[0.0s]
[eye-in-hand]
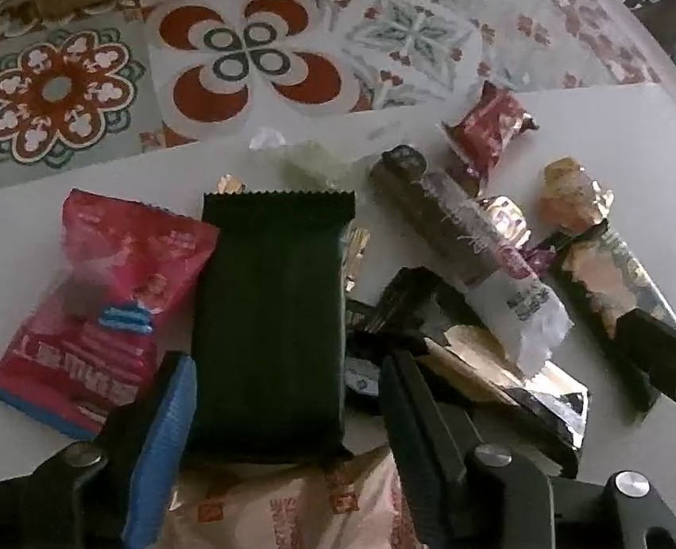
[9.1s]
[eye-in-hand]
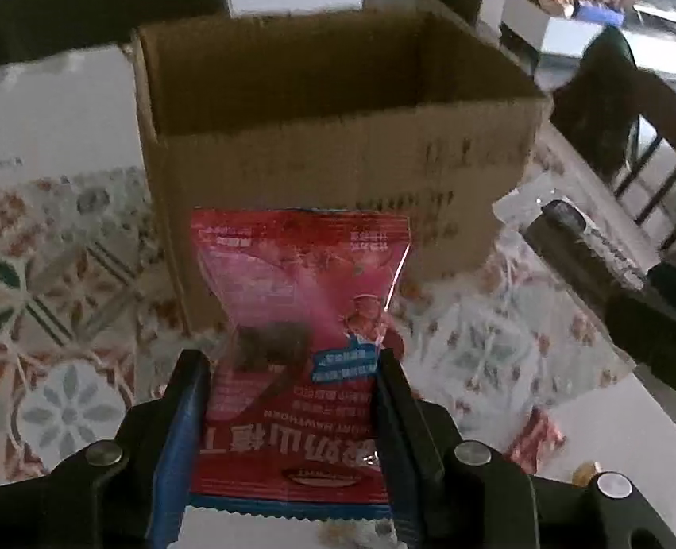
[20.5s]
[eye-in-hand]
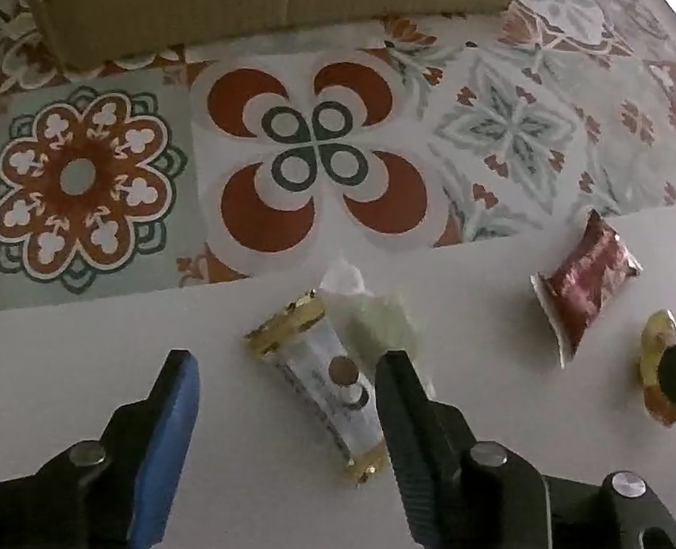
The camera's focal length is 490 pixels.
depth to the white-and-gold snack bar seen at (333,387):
141 mm.
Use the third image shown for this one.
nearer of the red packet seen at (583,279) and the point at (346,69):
The red packet seen at (583,279).
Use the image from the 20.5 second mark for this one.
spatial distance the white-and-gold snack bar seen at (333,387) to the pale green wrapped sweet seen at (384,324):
26 mm.
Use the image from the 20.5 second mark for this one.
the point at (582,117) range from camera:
210 mm.
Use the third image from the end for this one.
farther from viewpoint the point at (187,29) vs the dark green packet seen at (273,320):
The point at (187,29).
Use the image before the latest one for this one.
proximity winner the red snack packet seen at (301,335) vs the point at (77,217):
The red snack packet seen at (301,335).
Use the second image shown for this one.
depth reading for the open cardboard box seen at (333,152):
225 mm.
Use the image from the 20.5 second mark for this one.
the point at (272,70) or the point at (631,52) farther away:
The point at (631,52).
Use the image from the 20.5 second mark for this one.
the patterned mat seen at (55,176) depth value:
156 mm.
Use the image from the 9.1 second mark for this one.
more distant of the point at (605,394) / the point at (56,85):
The point at (56,85).
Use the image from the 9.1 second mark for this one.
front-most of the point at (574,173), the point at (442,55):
The point at (442,55).
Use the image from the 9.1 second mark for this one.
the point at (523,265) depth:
374 mm.
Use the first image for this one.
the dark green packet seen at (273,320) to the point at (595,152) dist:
192 mm.
